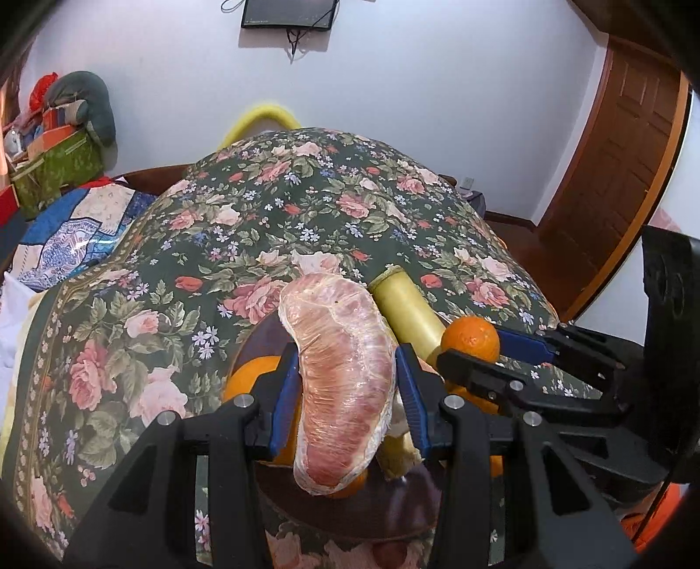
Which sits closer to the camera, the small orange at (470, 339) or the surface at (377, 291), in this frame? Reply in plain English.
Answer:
The small orange at (470, 339) is closer.
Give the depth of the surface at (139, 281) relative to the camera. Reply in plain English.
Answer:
196 millimeters or so.
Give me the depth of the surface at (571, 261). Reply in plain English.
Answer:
Estimated at 1528 millimeters.
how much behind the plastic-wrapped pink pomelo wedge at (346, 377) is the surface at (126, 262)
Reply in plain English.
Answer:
Roughly 178 millimeters.
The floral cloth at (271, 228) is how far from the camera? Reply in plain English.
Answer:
323 millimeters from the camera.
